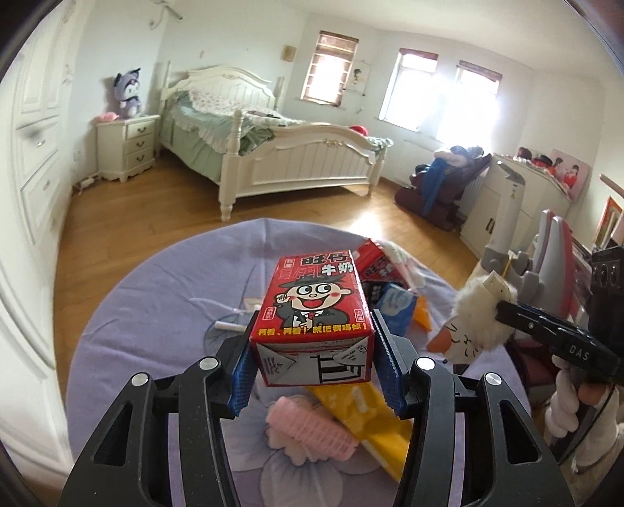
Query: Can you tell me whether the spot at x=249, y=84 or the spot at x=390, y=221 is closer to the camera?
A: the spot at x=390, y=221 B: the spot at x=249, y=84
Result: A: the spot at x=390, y=221
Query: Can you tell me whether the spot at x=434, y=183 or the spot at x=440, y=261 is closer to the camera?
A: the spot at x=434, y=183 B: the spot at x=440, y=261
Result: B: the spot at x=440, y=261
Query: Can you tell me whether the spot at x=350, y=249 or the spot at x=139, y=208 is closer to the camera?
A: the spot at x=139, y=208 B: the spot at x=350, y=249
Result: B: the spot at x=350, y=249
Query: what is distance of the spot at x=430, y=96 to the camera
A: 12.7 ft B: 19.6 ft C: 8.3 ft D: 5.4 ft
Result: C: 8.3 ft
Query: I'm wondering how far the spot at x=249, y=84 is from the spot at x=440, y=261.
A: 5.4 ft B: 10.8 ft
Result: B: 10.8 ft
